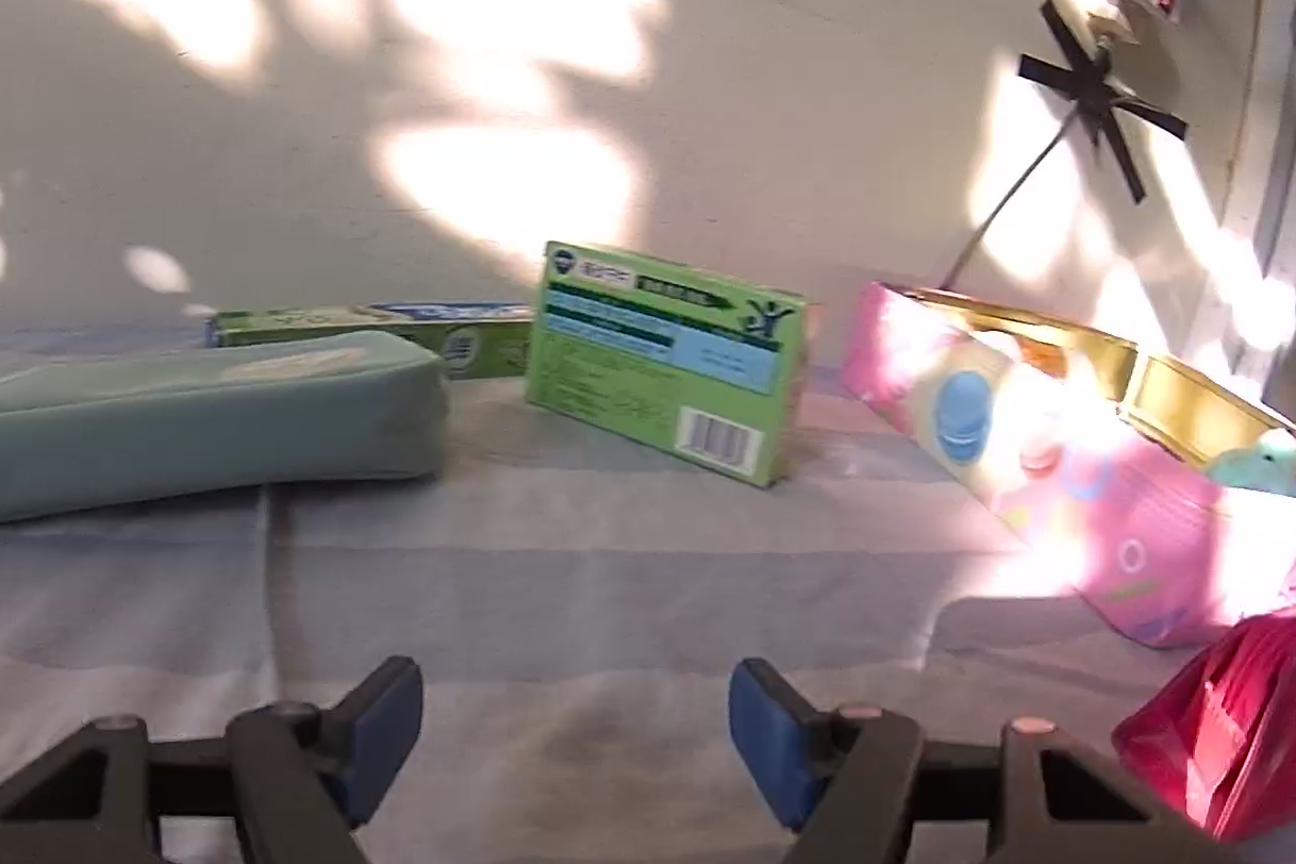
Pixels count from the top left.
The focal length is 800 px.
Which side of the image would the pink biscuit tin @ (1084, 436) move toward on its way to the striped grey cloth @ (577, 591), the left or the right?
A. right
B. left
B

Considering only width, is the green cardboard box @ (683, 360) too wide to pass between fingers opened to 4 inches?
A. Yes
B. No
B

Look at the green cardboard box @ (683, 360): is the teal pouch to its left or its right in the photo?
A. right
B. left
B

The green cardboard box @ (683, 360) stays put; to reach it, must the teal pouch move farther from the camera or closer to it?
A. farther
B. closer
A

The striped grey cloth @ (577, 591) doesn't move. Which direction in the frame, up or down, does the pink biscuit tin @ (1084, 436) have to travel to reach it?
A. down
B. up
A

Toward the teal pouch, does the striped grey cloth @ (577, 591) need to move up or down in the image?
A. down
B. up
B

